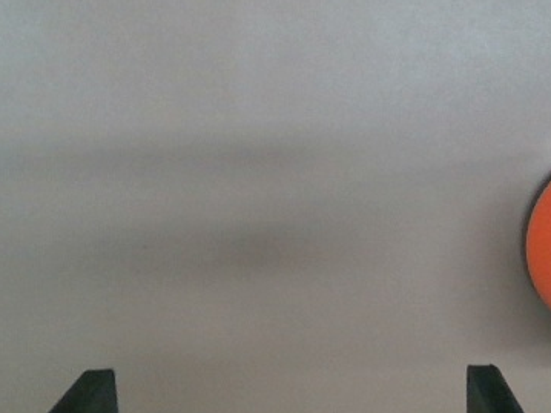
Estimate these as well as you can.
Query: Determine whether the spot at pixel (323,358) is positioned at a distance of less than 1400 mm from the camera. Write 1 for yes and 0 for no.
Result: 1
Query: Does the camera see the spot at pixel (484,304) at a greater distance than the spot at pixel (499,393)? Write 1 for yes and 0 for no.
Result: 1
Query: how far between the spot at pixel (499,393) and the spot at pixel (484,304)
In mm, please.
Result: 462 mm.
